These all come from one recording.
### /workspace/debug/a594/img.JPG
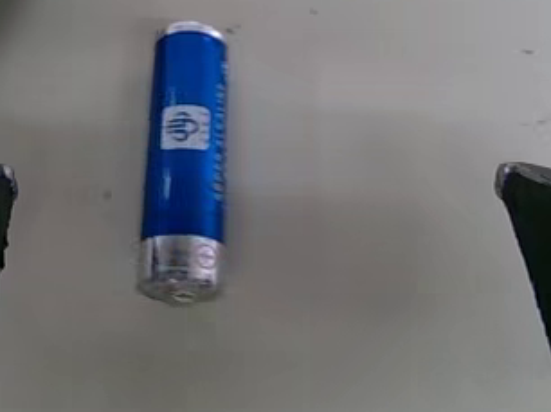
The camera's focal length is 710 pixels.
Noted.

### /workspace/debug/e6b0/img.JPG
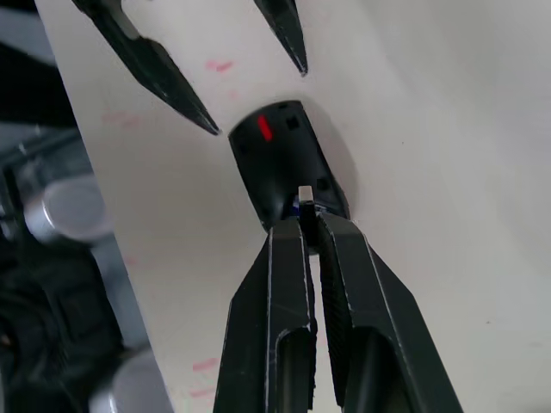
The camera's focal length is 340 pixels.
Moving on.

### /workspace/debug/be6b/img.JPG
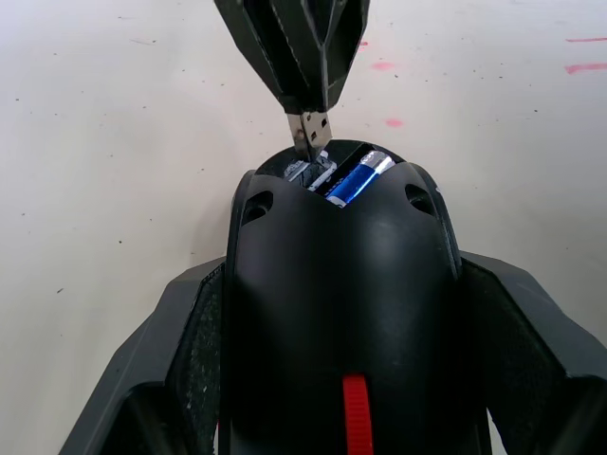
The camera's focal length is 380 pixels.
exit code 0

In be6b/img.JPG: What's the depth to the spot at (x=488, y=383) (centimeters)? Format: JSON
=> {"result_cm": 7.3}
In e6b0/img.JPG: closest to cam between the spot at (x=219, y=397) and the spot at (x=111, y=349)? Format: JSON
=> {"result": "spot at (x=219, y=397)"}
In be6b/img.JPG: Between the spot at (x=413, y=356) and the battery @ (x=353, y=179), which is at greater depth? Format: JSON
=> {"result": "battery @ (x=353, y=179)"}
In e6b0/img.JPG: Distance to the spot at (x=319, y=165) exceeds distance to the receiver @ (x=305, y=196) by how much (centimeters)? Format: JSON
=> {"result_cm": 10.5}
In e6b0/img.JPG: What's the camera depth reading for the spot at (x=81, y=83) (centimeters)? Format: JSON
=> {"result_cm": 26.4}
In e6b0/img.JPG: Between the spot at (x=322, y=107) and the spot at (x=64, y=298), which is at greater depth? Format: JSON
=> {"result": "spot at (x=64, y=298)"}
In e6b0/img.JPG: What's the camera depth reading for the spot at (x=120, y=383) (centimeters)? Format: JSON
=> {"result_cm": 39.3}
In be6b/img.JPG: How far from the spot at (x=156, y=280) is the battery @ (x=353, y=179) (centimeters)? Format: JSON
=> {"result_cm": 6.4}
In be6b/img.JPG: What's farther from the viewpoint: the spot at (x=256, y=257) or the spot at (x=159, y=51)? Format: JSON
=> {"result": "spot at (x=159, y=51)"}
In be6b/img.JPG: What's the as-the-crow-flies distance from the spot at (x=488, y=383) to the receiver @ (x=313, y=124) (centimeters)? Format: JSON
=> {"result_cm": 7.0}
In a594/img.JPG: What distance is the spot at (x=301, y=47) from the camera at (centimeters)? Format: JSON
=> {"result_cm": 13.5}
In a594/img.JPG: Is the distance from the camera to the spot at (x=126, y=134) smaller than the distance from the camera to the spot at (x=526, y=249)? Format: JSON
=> {"result": false}
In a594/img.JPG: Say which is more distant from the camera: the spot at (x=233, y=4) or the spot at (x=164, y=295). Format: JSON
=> {"result": "spot at (x=233, y=4)"}
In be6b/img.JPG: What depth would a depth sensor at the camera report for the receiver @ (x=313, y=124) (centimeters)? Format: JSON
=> {"result_cm": 9.4}
